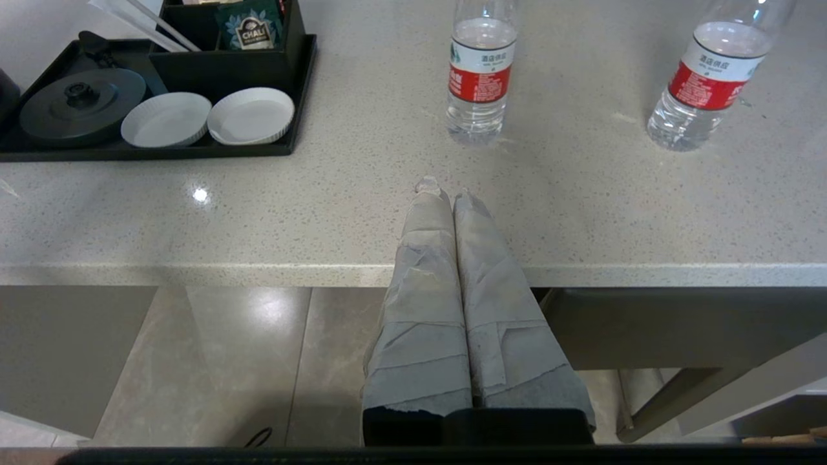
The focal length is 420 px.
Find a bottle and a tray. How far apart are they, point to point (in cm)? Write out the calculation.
Bottle: pixel (739, 30), depth ≈ 35.8 cm
Tray: pixel (130, 50), depth ≈ 58.9 cm
Difference in the image plane ≈ 69.6 cm
Depth difference = 58.9 - 35.8 = 23.1 cm
Straight-line distance = sqrt(difference in the image plane^2 + depth difference^2) = sqrt(69.6^2 + 23.1^2) = 73.3 cm
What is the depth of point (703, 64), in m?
0.388
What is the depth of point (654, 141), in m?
0.481
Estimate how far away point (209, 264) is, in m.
0.398
